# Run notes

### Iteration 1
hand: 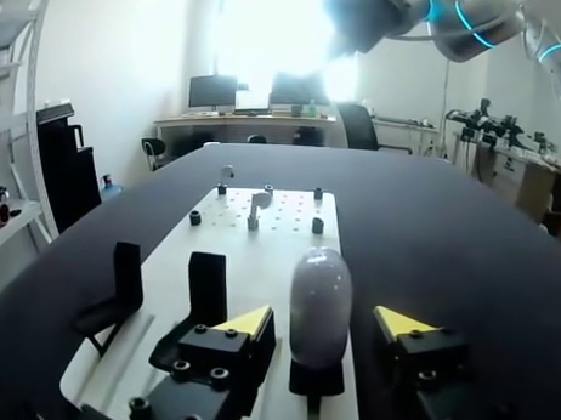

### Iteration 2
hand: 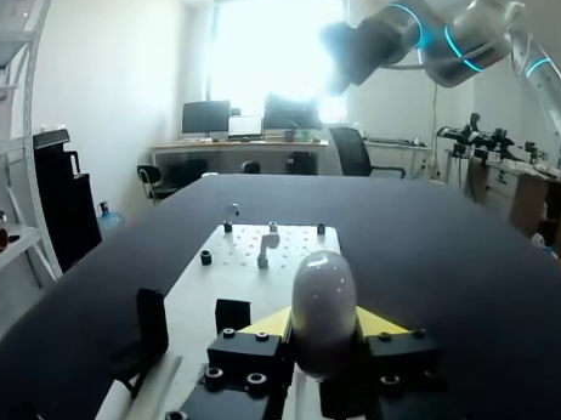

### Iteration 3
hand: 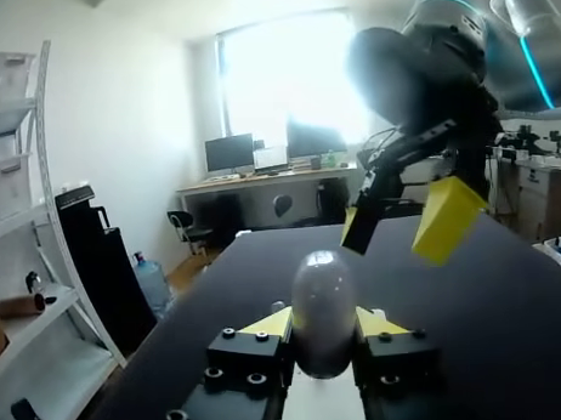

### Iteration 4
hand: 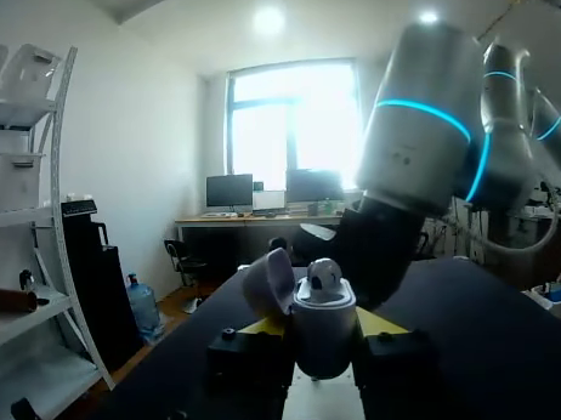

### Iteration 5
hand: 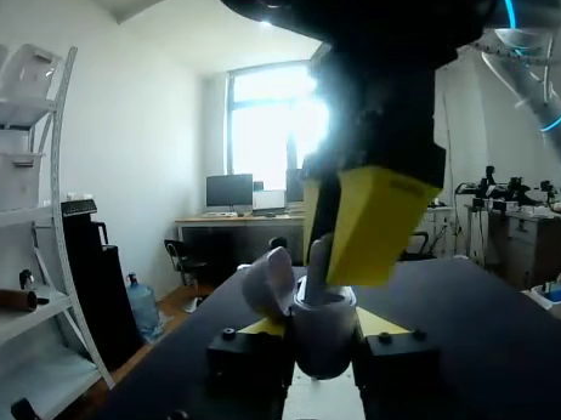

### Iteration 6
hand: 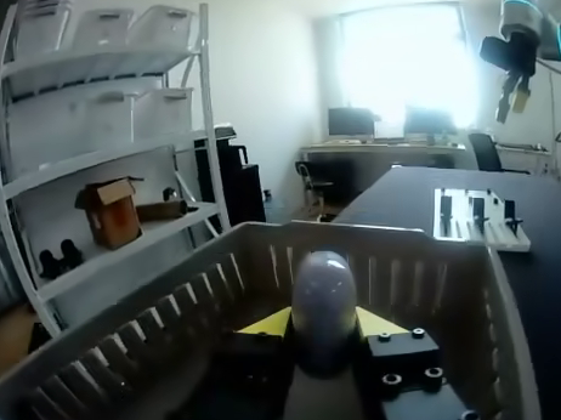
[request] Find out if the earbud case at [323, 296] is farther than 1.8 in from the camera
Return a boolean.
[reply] true
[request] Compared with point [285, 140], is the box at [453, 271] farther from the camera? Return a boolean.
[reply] false
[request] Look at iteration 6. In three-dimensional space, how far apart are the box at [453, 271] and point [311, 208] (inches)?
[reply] 111.1
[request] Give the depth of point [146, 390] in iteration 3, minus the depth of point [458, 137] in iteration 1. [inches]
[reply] -72.4
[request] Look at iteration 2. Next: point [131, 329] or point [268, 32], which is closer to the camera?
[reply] point [131, 329]
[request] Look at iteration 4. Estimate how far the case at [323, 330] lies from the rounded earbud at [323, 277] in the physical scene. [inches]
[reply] 0.8
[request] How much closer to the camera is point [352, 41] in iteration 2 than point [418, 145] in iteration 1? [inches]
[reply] 77.8
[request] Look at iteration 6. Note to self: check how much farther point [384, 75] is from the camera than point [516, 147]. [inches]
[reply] 38.4
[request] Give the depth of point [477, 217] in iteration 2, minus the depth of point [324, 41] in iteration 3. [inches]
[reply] -79.4
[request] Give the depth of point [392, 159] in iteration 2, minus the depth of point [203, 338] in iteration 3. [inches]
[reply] 80.8
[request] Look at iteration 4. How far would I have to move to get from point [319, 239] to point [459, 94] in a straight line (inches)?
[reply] 7.0
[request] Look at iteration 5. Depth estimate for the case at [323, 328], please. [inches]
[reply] 3.1
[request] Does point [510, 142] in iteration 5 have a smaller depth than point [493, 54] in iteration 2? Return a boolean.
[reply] false
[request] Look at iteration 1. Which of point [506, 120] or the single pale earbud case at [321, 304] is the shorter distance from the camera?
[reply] single pale earbud case at [321, 304]
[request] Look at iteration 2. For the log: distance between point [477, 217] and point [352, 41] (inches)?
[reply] 14.6
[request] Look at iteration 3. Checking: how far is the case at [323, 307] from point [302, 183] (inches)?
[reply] 92.7
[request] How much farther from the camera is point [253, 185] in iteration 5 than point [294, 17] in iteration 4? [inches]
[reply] 37.0
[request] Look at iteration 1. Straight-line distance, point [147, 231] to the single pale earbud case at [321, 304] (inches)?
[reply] 8.7
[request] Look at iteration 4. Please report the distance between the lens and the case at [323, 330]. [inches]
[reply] 3.5
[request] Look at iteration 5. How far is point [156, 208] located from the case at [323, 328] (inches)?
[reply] 98.2
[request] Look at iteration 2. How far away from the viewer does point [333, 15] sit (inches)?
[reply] 87.8
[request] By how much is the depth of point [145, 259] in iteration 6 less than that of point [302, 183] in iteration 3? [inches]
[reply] 34.4
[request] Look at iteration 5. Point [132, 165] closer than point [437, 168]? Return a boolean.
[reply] false
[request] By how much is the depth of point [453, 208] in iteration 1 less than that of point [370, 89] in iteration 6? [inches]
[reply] 98.8
